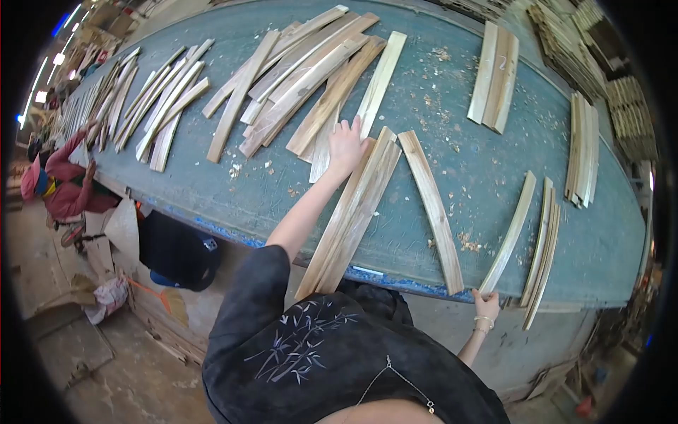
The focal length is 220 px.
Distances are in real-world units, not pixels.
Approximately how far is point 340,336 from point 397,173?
40.7cm

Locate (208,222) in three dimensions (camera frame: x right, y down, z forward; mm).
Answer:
(-400, 28, 578)

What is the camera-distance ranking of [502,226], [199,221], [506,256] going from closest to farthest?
[506,256]
[502,226]
[199,221]

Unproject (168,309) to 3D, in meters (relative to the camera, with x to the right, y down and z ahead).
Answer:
(-1.622, 0.910, 1.439)

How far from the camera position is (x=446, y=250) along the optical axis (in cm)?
46.3

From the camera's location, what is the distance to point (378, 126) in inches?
19.68

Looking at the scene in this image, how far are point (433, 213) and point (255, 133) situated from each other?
0.48 metres

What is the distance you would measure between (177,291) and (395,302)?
74.52 inches

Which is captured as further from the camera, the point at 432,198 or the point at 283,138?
the point at 283,138

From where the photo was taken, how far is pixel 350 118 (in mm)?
493

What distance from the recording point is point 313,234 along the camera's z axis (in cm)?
51.7

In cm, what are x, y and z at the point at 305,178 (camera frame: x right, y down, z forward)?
(-8.2, -8.8, 52.5)

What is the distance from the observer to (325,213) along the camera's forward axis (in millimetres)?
519

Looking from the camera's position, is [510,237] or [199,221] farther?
[199,221]

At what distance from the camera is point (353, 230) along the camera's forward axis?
1.515ft

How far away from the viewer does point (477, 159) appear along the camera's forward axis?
48.6 cm

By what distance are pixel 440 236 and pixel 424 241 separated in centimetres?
4.9

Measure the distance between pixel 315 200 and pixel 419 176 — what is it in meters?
0.26

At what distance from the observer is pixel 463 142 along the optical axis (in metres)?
0.49

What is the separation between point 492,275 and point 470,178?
259 millimetres

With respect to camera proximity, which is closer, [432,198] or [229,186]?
[432,198]

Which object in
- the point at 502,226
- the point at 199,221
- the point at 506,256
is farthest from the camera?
the point at 199,221

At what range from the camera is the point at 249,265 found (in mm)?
273
